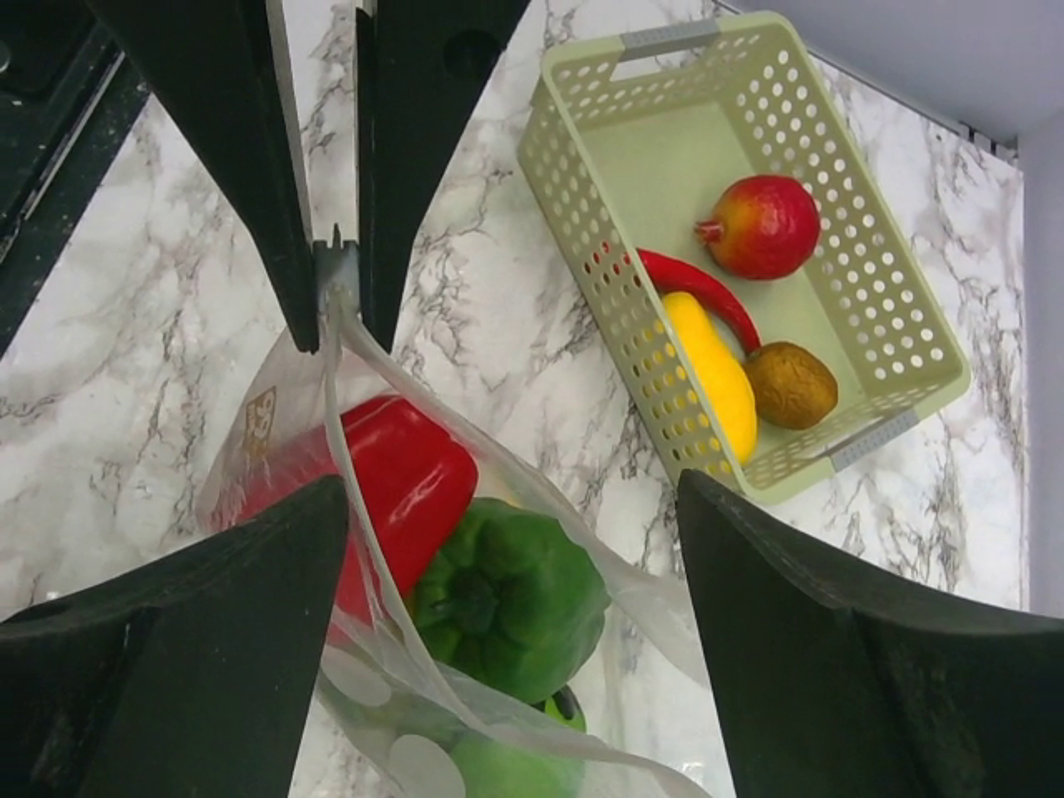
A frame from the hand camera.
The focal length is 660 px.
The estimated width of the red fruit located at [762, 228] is 7.2 centimetres.
